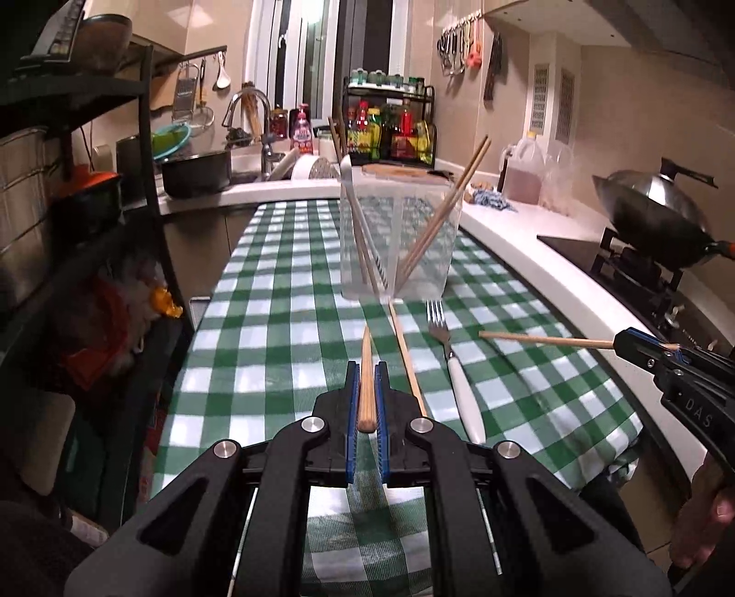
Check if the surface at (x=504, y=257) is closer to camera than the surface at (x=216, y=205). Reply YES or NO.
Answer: YES.
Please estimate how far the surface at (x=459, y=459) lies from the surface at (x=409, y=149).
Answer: Roughly 125.5 centimeters.
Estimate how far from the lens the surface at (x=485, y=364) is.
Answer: Roughly 28.2 centimeters.
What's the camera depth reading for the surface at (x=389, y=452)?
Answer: Roughly 7.1 centimeters.
